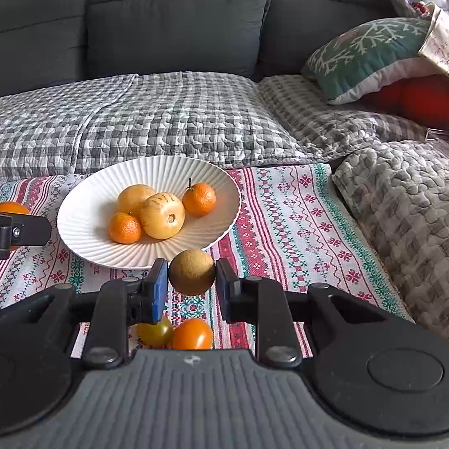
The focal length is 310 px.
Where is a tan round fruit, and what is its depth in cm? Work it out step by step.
Position in the image: (162, 211)
Edge pixels: (152, 195), (172, 236)
Size in the image = √((172 - 152)² + (236 - 195)²) = 46 px
Physical size ≈ 4.9 cm
Depth = focal length · physical size / size in the image = 310 · 4.9 / 46 = 33.0 cm
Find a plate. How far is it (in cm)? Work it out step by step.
Position in the image: (87, 207)
Edge pixels: (62, 239), (234, 182)
Size in the image = √((234 - 62)² + (239 - 182)²) = 181 px
Physical size ≈ 21.0 cm
Depth = focal length · physical size / size in the image = 310 · 21.0 / 181 = 36.0 cm
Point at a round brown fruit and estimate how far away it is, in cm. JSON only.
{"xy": [133, 196], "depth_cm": 34.7}
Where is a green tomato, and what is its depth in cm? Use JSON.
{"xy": [156, 335], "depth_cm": 22.9}
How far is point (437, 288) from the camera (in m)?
0.210
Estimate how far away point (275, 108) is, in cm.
68.7
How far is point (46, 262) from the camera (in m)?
0.324
